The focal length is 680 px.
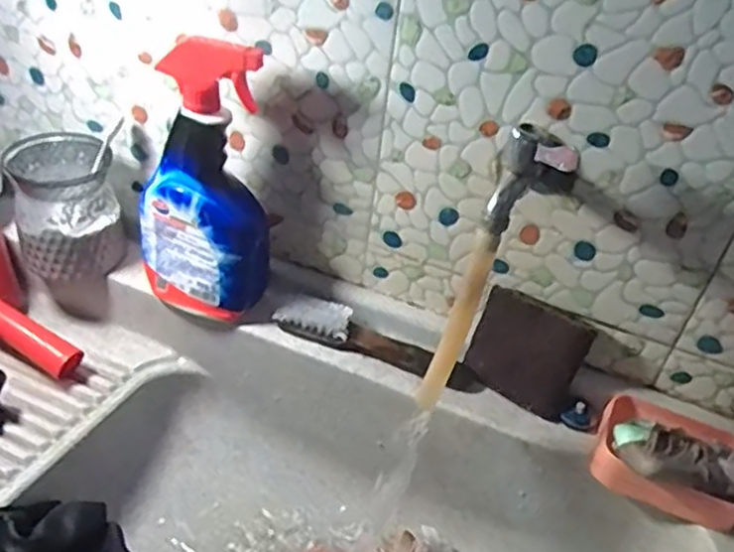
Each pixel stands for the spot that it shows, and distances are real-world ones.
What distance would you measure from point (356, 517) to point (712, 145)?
1.631ft

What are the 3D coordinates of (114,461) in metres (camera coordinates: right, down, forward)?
(-0.250, 0.183, 0.669)

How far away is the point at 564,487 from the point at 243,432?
0.339 m

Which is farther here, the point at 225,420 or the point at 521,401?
the point at 225,420

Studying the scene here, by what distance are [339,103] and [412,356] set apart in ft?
0.810

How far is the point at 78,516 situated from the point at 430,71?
476 mm

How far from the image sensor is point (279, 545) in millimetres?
704

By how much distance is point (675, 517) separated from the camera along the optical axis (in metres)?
0.569

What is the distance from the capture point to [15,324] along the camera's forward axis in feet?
2.155

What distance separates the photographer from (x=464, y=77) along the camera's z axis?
542mm

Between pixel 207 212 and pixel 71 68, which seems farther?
pixel 71 68

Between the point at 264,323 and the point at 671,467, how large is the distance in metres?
0.388

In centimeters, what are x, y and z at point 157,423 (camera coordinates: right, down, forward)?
(-22.1, 15.6, 71.3)

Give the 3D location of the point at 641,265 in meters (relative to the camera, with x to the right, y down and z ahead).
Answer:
(0.232, -0.009, 0.572)

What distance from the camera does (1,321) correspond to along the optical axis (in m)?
0.652

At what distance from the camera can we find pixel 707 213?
0.526 meters

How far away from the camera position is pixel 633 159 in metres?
0.525

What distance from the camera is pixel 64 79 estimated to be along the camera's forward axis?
69.9 centimetres

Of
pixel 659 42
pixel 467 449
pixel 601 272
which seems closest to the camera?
pixel 659 42

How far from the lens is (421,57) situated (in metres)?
0.546

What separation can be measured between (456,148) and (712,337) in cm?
27.4

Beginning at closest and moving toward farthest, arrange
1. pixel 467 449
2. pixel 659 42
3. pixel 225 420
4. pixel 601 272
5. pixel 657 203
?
pixel 659 42
pixel 657 203
pixel 601 272
pixel 467 449
pixel 225 420

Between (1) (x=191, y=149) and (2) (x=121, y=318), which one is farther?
(2) (x=121, y=318)
